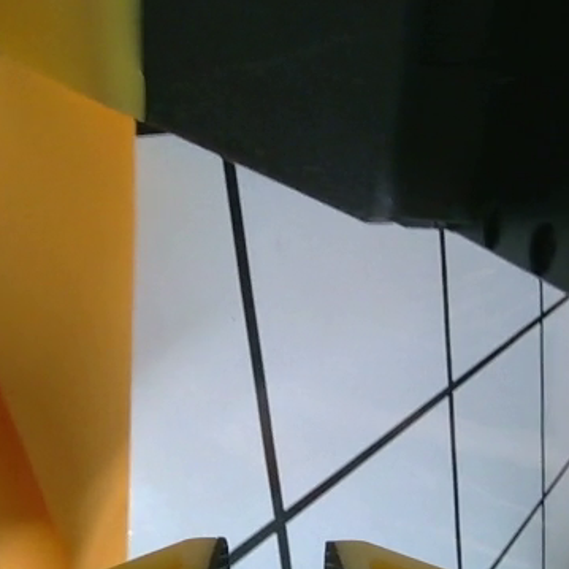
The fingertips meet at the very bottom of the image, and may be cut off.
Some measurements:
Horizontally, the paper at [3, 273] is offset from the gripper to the left.
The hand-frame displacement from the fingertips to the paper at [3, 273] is 4.5 cm to the left, 3.7 cm up and 2.7 cm forward.
